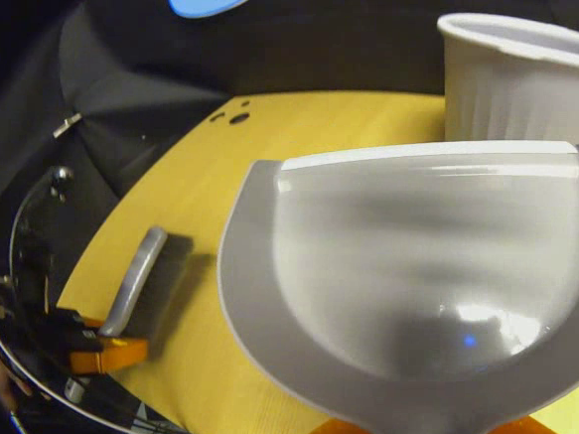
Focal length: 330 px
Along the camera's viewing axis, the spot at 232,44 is 64.0 cm out.
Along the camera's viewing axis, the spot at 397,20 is 43.8 cm out.
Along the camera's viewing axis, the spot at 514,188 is 12.3 cm out.
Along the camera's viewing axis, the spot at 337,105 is 66.4 cm out.
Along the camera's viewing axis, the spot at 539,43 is 24.9 cm out.
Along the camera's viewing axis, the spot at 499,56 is 17.8 cm out.
